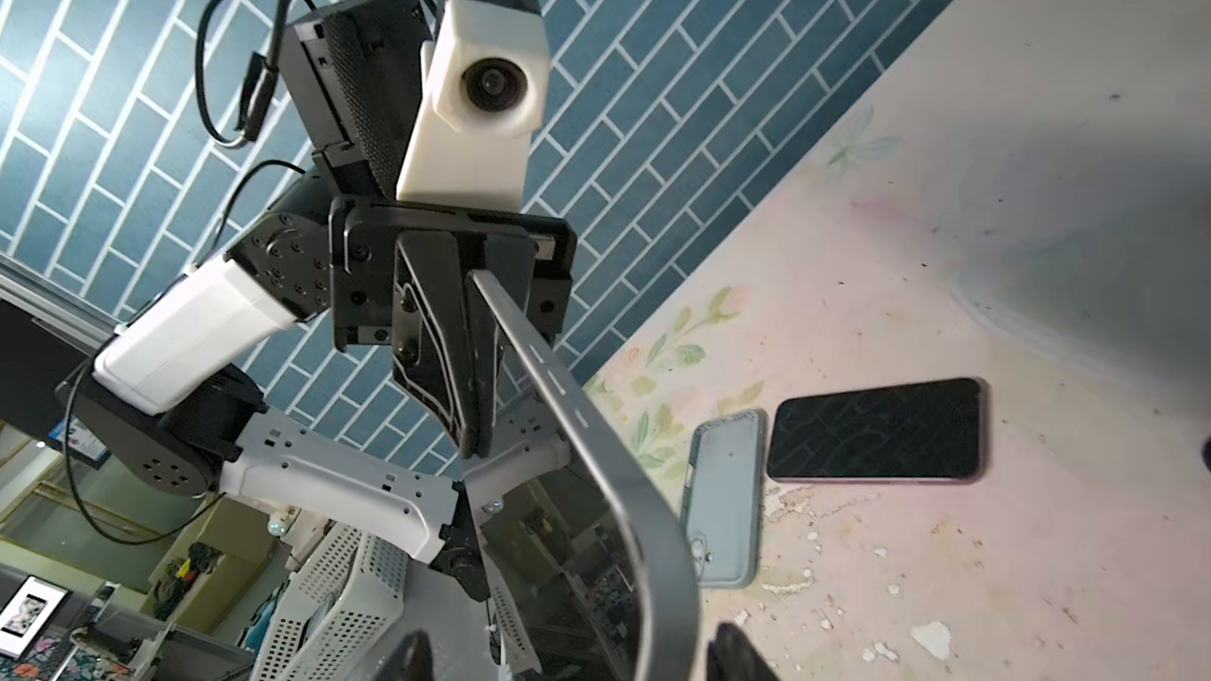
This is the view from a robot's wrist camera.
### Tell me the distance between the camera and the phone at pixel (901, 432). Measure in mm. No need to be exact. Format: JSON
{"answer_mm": 373}

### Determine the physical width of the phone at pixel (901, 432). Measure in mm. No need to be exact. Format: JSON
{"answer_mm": 69}

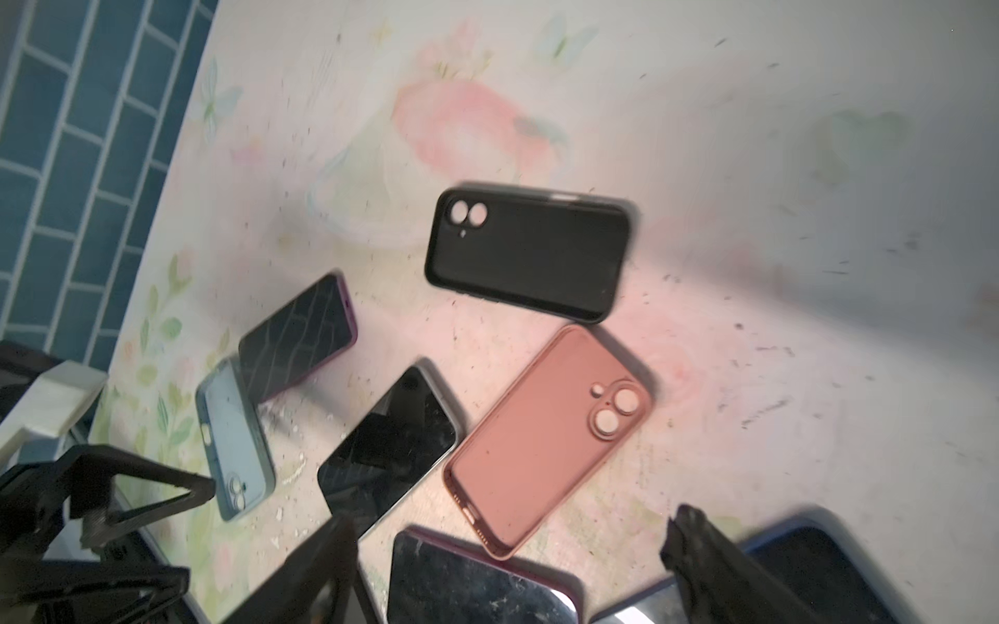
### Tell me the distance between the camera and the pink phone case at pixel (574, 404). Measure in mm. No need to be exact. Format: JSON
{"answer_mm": 237}

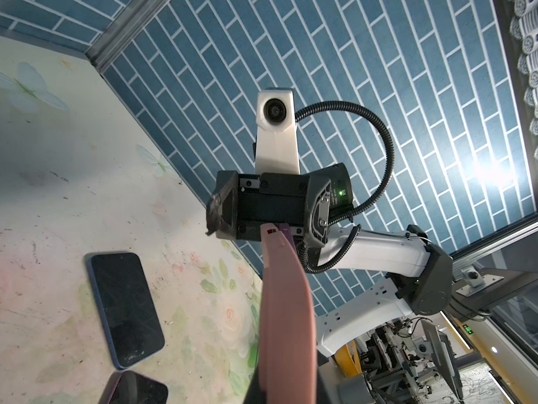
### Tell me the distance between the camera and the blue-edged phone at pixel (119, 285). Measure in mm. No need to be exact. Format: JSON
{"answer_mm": 322}

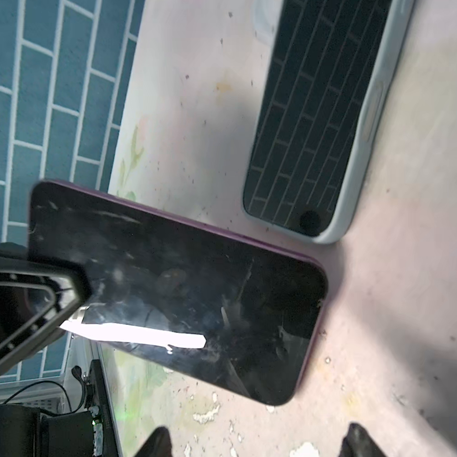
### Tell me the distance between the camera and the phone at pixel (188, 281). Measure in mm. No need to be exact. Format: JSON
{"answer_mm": 138}

